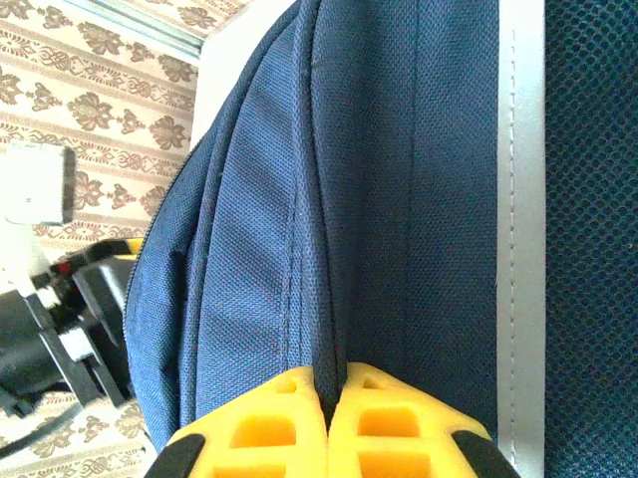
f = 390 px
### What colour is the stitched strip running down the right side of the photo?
Silver-grey

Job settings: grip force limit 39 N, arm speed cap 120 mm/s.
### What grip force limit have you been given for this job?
39 N

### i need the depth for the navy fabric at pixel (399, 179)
10.3 centimetres.

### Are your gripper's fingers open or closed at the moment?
Closed, pinching something

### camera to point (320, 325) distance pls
8.1 centimetres.

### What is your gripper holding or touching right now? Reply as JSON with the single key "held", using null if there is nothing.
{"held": "a fold of cloth"}

